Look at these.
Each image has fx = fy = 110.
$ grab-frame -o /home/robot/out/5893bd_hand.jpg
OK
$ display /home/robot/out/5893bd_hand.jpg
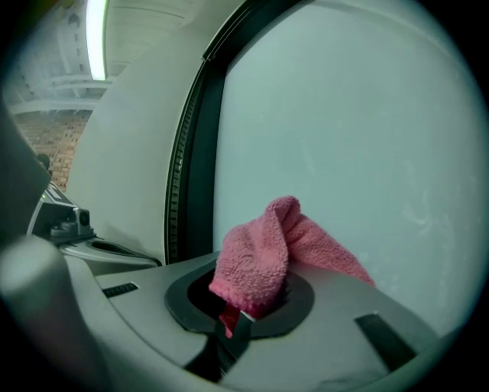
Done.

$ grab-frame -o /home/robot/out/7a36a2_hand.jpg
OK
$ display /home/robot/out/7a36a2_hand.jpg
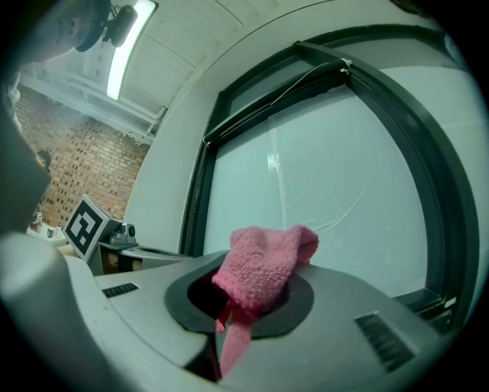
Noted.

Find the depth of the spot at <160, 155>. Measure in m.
0.530
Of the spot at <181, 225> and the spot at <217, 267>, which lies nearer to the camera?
spot at <217, 267>
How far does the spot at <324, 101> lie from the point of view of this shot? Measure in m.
0.349
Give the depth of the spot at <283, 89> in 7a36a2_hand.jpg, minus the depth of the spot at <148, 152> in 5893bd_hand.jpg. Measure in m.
0.139
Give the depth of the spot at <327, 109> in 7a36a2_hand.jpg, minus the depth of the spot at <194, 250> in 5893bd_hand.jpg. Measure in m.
0.127
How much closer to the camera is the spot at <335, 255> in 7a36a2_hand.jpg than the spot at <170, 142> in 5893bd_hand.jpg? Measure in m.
0.054
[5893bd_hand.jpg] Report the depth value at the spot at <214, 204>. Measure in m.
0.239
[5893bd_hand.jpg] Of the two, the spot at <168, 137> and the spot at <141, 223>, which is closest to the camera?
spot at <141, 223>
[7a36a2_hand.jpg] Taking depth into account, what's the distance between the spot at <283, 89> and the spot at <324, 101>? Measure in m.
0.181
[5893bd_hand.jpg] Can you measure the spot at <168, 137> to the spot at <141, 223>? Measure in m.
0.237
